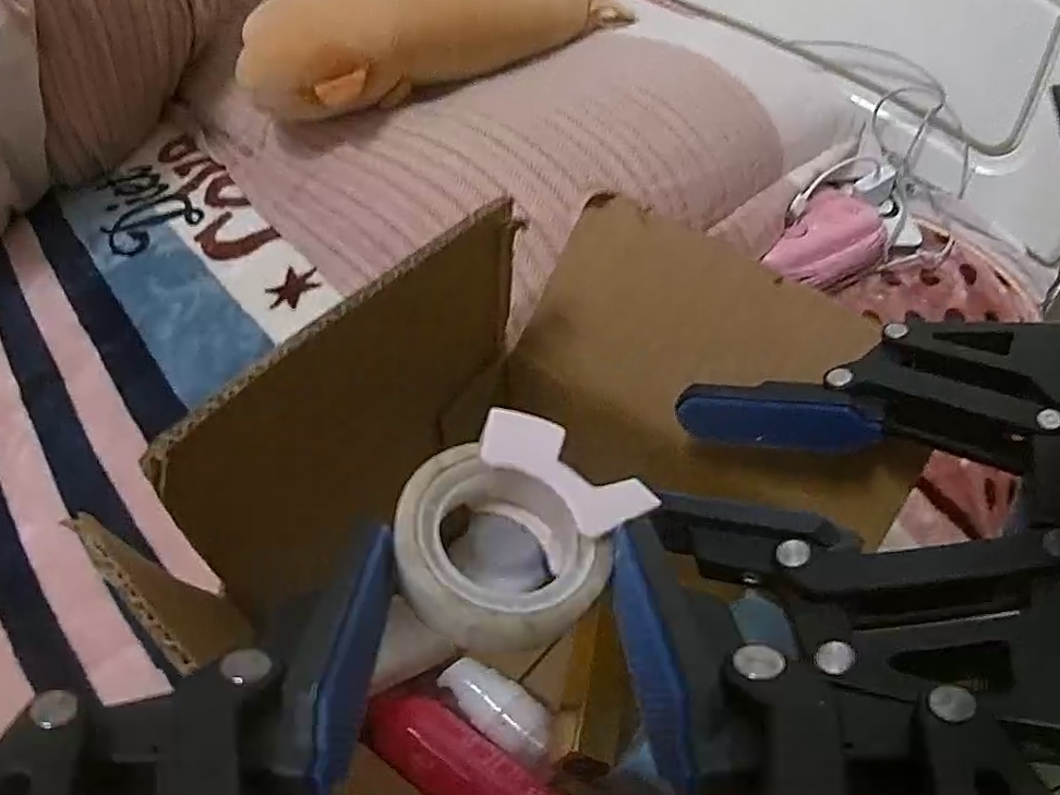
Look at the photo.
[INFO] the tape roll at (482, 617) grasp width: 4.1 cm.
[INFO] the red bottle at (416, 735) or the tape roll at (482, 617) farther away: The red bottle.
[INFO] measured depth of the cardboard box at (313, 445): 17.6 cm.
